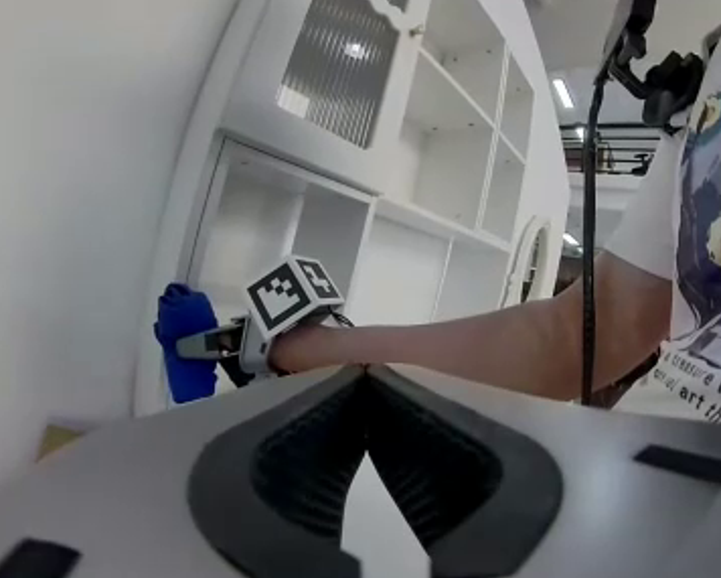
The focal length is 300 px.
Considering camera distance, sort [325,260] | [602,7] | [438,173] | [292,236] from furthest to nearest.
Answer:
[602,7], [438,173], [292,236], [325,260]

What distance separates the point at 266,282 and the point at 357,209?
0.904ft

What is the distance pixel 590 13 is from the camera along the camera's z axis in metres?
2.600

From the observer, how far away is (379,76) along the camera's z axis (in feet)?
1.387

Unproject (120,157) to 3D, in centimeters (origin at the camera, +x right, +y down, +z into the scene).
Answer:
(-38.9, -19.0, 38.5)

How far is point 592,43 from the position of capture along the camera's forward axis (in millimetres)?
2891

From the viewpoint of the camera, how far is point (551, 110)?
5.460 ft

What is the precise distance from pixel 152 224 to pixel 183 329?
0.770 ft

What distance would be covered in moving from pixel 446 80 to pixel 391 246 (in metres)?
0.495

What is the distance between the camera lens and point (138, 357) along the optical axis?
49.9 cm

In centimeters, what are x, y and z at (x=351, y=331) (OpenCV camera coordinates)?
(-0.9, 4.3, 31.6)

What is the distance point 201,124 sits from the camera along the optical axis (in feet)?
1.166

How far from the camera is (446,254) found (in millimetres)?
1109

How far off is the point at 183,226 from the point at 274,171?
15.2 centimetres

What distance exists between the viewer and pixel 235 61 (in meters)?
0.299

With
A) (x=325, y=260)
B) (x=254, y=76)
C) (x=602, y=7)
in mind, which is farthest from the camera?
(x=602, y=7)

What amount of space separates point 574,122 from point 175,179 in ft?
19.354

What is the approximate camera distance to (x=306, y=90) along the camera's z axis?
360 mm

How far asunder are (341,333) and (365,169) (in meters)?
0.279

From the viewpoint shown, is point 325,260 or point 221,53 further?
point 325,260

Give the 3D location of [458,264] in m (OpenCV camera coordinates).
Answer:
(0.360, -0.082, 1.093)

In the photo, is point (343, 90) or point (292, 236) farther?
point (292, 236)

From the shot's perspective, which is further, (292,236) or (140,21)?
(292,236)
